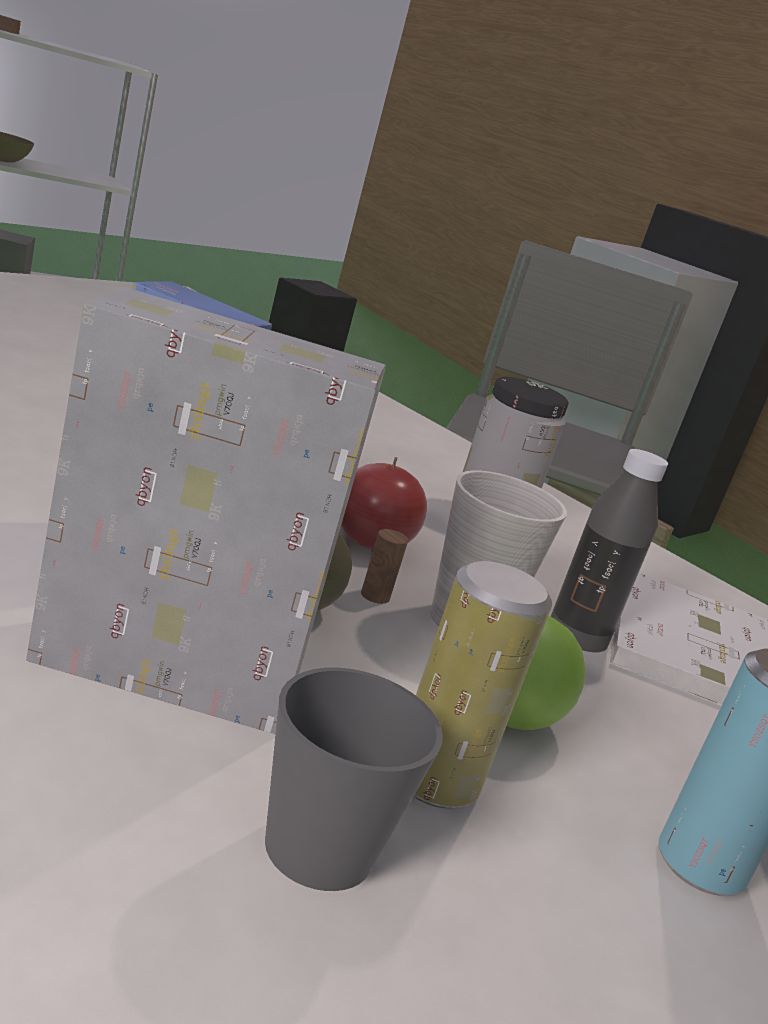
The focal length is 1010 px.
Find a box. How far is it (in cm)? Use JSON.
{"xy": [196, 504], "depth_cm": 53.7}
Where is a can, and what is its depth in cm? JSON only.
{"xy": [478, 674], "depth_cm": 52.7}
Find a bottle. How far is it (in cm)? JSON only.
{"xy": [611, 553], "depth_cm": 76.1}
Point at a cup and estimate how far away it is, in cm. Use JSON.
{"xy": [495, 528], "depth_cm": 70.8}
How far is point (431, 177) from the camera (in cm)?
507.2
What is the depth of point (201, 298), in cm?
68.2
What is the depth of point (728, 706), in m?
0.54
